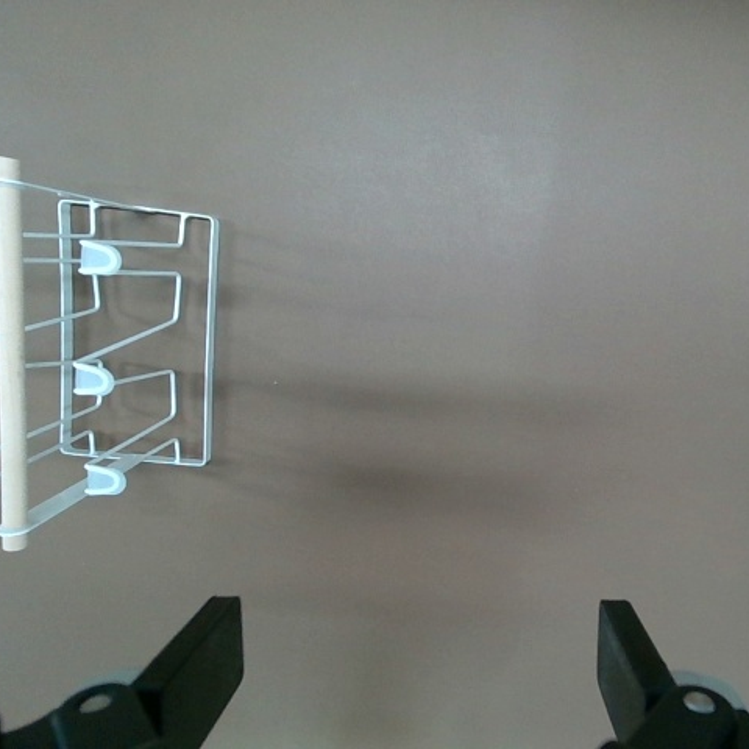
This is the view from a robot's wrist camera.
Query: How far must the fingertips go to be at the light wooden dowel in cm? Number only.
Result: 36.2
